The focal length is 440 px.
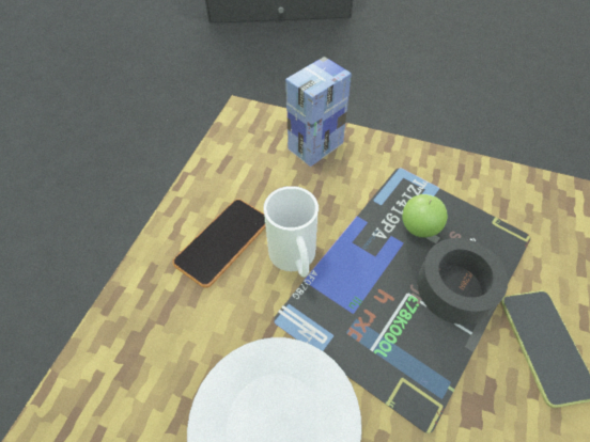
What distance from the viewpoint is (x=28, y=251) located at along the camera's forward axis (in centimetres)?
149.2

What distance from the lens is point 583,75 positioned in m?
2.021

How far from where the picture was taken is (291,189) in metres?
0.621

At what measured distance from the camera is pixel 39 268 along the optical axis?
1456 mm

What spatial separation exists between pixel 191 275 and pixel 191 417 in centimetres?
19.9

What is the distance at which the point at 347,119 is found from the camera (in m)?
1.853

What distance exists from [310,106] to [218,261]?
0.277 meters

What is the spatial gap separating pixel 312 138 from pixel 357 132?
0.470 feet

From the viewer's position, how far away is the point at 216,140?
0.833 meters

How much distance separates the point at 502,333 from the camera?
0.614 m

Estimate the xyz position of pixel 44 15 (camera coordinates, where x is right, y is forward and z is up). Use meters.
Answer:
(-1.292, 2.302, 1.064)

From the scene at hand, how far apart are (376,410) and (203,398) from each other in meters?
0.217

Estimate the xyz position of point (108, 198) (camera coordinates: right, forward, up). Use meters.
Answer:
(-0.673, 1.618, 0.084)

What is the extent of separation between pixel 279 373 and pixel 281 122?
48.2 centimetres

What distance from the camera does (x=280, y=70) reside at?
203.9cm

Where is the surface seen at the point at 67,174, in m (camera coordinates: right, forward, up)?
(-0.851, 1.683, 0.176)

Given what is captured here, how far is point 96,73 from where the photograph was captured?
2.030 m

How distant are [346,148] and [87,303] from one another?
1.005 m

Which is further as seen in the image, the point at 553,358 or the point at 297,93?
the point at 297,93
